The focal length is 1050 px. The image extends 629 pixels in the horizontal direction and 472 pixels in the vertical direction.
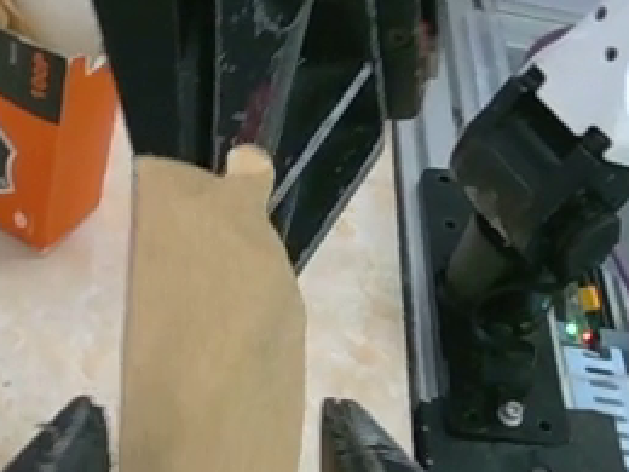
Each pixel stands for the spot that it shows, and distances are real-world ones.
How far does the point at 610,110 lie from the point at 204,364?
395mm

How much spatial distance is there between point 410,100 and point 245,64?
6.0cm

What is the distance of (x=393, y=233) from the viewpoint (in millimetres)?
664

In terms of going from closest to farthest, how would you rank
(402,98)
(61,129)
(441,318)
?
(402,98) < (61,129) < (441,318)

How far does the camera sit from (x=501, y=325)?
60.8cm

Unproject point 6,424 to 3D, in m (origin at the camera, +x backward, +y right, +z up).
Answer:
(-0.505, -0.154, -0.094)

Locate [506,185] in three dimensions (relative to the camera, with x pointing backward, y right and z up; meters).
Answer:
(-0.533, 0.094, 0.025)

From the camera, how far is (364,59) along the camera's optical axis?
22.5 cm

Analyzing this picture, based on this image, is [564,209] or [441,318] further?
[441,318]

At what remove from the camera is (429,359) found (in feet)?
1.970

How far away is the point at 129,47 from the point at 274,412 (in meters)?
0.080

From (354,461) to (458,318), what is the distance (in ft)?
1.645

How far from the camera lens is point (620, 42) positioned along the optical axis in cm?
49.9

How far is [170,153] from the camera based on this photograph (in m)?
0.194

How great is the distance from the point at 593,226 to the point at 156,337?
0.414 metres

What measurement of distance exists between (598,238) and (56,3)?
0.297m

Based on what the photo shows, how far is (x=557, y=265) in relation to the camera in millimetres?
545

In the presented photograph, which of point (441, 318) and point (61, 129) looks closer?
point (61, 129)

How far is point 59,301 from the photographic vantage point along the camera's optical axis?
56.4cm

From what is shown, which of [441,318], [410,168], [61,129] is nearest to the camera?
[61,129]

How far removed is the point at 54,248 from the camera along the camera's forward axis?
0.585 meters

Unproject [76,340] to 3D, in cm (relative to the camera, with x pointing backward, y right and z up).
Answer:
(-54.9, -12.8, -5.6)

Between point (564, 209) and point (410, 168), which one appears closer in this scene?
point (564, 209)
